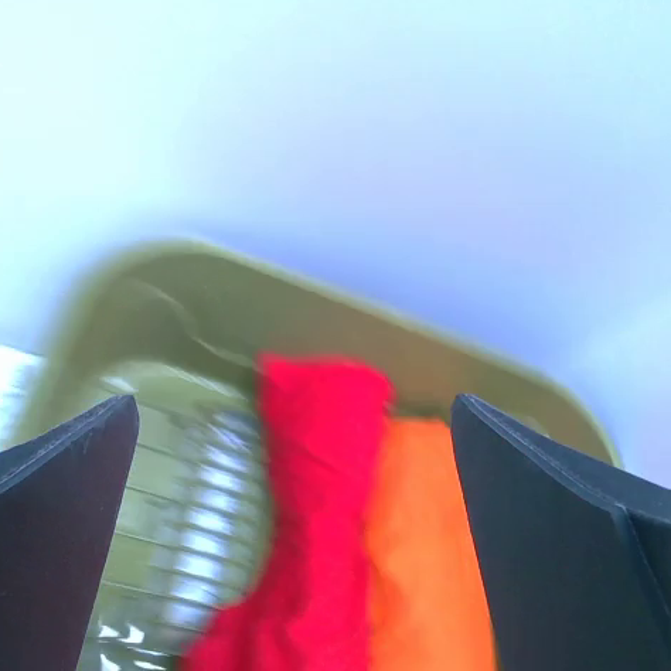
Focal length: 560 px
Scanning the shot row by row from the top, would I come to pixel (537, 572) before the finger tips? No.
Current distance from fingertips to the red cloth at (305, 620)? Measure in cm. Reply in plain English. About 24.1 cm from the red cloth.
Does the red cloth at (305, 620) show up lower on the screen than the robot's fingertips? Yes.
